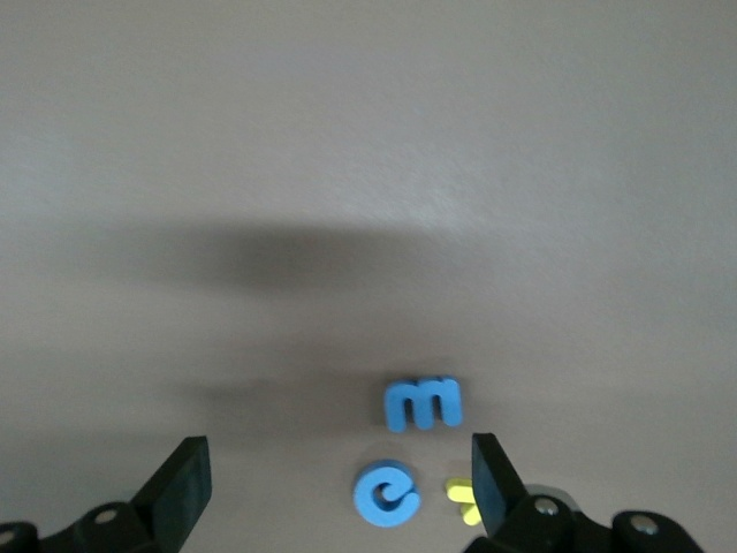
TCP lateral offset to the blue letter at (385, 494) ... 18 millimeters right
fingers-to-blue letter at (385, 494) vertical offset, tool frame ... 55 millimeters down
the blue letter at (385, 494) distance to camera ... 223 millimeters
